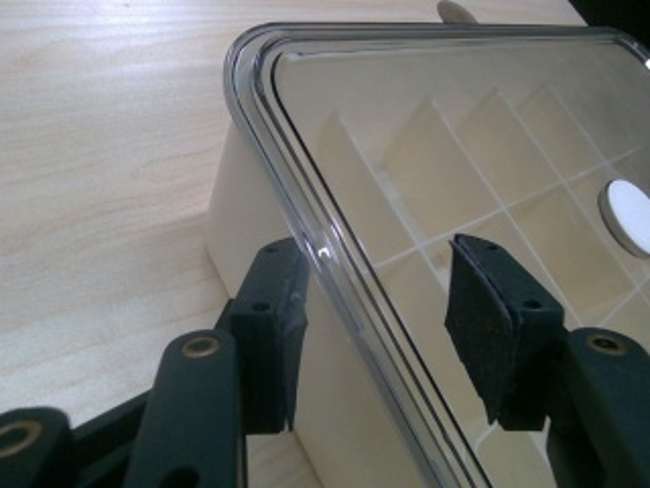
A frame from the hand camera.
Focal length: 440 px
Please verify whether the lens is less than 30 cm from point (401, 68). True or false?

True

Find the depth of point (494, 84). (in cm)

23.3 cm

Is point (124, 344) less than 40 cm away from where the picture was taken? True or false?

True

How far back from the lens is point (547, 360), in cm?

7.2 cm

